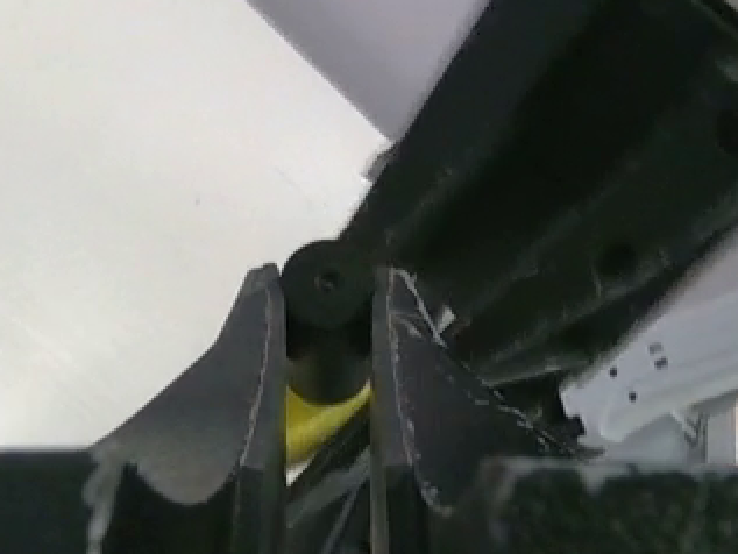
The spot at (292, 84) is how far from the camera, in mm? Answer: About 799 millimeters.
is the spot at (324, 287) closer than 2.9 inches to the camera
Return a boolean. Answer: False
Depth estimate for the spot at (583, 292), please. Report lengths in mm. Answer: About 188 millimeters.
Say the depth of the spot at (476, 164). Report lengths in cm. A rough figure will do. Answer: About 20 centimeters.
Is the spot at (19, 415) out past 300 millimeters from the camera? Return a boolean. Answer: True
